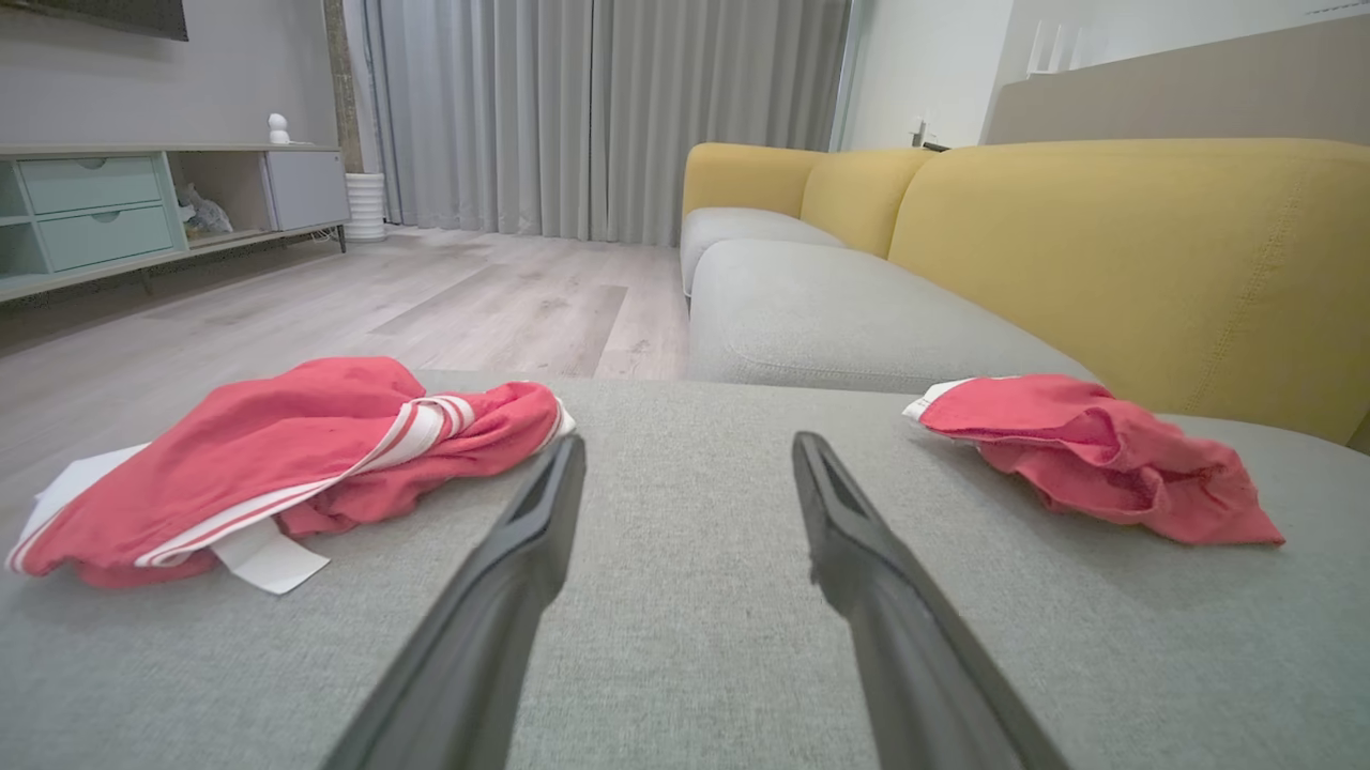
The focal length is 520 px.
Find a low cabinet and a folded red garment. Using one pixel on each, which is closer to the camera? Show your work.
Low cabinet: at (108, 215), depth: about 145.9 cm
Folded red garment: at (1092, 455), depth: about 25.6 cm
Comparison: 25.6 < 145.9
Closer to the camera: folded red garment
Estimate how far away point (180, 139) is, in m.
2.035
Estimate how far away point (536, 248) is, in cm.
323.4
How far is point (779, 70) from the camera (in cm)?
335.4
